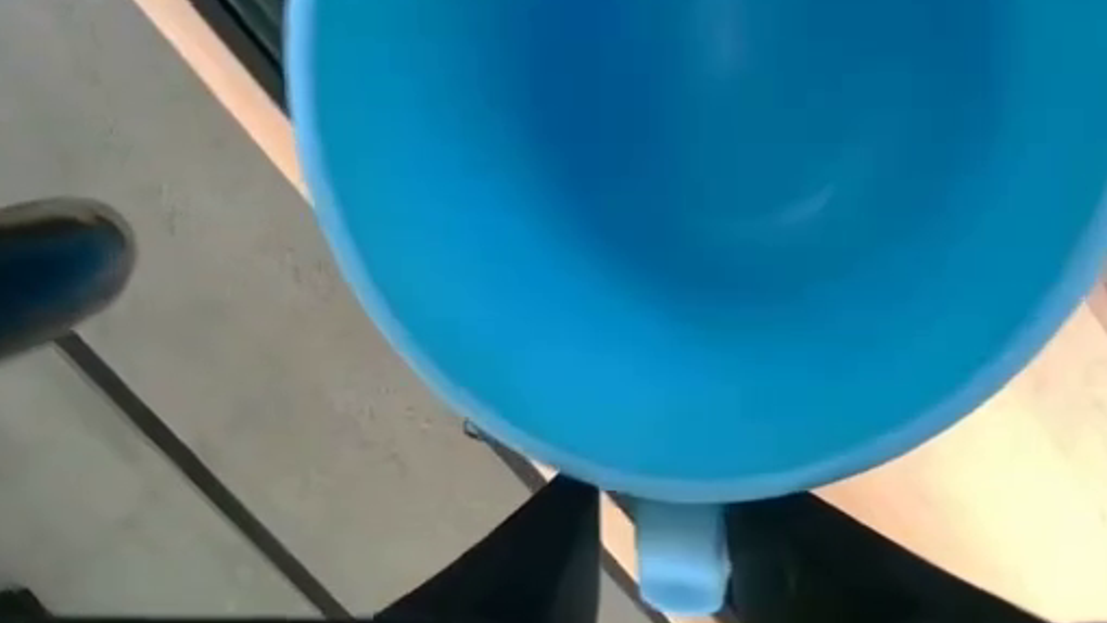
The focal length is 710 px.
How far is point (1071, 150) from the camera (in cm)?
6.8
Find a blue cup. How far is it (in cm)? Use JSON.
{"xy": [726, 200], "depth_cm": 11.9}
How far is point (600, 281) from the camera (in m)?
0.108
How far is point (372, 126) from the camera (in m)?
0.083
